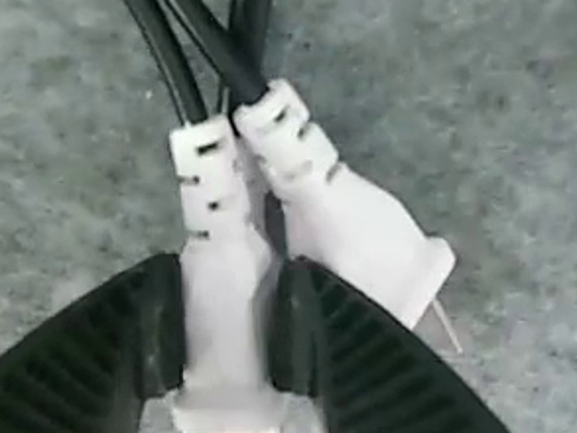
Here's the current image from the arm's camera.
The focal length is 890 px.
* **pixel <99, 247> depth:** 14.6 cm
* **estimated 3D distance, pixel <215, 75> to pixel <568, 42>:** 5.2 cm
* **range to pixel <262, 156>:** 12.1 cm
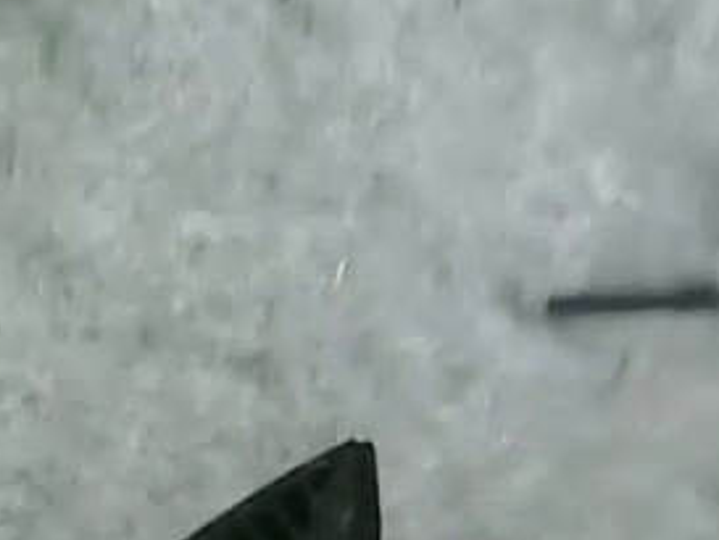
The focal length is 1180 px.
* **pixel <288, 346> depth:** 21.3 cm
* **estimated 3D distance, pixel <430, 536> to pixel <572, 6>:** 10.5 cm
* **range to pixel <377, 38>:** 18.7 cm
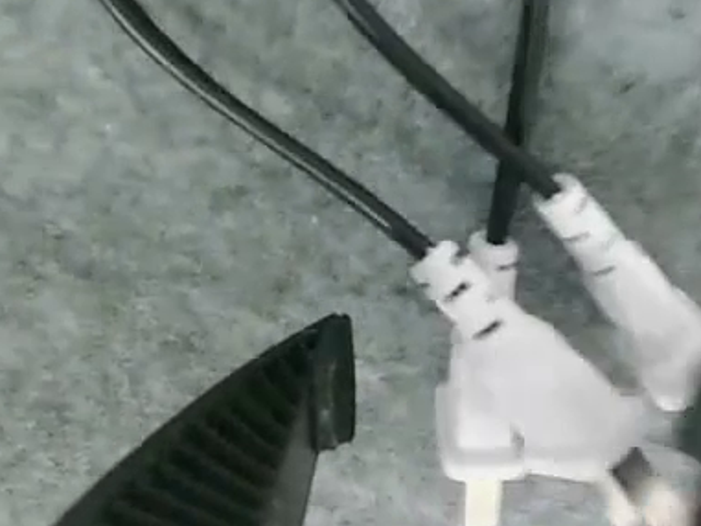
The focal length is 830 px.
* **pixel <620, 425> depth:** 13.3 cm
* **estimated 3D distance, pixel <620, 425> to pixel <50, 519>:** 11.8 cm
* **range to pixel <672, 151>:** 14.0 cm
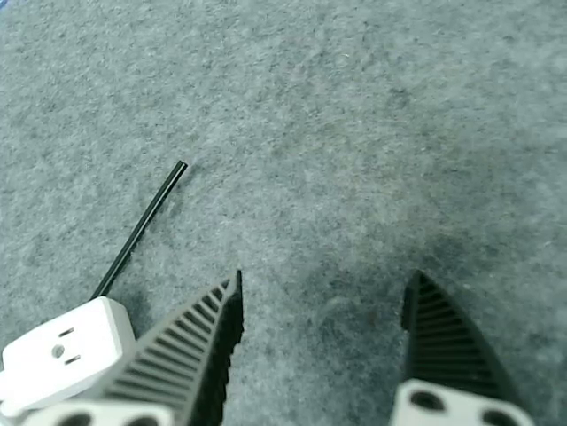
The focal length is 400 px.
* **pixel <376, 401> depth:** 14.8 cm
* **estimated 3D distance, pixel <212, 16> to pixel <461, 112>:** 16.5 cm
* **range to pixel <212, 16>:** 25.5 cm
